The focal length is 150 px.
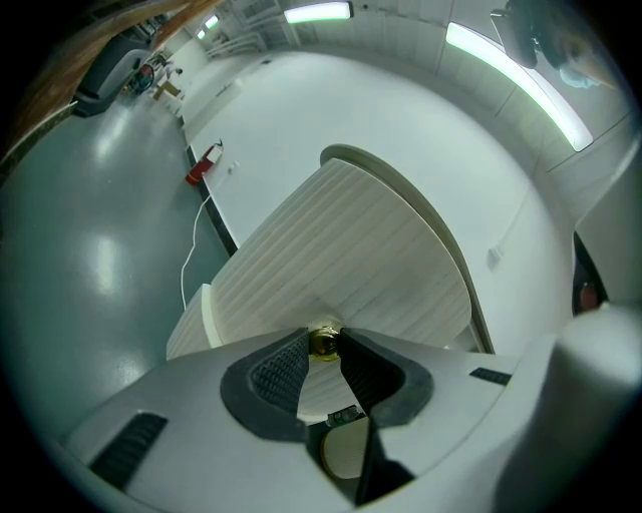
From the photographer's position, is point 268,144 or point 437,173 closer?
point 437,173

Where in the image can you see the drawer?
(341, 251)

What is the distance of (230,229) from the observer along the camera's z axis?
0.964 metres

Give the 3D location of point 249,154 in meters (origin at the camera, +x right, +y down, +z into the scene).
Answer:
(-0.580, -0.800, 0.992)

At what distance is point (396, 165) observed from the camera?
75.2 centimetres

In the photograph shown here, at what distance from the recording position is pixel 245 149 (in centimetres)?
101.0

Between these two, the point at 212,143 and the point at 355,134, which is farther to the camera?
the point at 212,143

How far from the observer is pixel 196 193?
103.7 centimetres

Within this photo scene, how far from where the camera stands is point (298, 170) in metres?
0.883

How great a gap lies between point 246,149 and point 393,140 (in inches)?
43.47

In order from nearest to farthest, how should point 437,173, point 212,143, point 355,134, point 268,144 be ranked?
point 437,173 → point 355,134 → point 268,144 → point 212,143

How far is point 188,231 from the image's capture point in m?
0.754

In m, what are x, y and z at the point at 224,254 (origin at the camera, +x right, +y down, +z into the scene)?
(-0.664, -0.008, 0.913)

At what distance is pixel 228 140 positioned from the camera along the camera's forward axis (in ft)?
3.537

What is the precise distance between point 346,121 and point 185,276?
135.7 cm

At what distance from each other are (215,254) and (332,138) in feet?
3.523

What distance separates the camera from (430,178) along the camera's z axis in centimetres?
70.8

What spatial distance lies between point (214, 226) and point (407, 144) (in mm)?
1454
